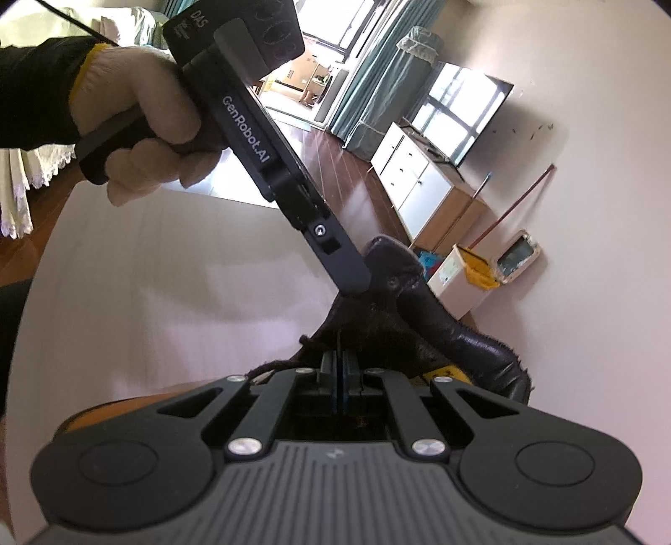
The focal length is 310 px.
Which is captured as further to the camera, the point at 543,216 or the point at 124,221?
the point at 543,216

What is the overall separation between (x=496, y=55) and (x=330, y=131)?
2040mm

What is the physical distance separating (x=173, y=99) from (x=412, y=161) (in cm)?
229.1

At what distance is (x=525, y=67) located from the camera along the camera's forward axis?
1.54 metres

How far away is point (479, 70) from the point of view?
203.0cm

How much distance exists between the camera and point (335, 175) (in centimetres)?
250.8

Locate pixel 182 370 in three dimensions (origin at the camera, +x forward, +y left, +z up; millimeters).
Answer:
(234, 129, -76)

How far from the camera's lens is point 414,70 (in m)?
2.51

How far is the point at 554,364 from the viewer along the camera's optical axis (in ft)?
3.78

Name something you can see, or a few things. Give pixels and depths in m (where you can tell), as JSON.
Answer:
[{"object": "white TV cabinet", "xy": [424, 185], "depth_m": 1.965}, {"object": "boot", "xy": [461, 340]}]

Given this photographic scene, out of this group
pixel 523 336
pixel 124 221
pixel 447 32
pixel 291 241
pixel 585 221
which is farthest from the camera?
pixel 447 32

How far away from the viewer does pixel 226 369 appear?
0.849ft

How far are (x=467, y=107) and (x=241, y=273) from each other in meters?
2.30

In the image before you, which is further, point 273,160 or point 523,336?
point 523,336

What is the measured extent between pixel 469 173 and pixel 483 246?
1.997 ft

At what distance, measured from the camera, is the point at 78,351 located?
0.19 meters

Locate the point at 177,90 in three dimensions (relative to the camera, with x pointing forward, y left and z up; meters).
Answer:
(0.117, 0.076, 0.092)

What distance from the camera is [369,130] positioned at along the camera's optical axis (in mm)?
2933
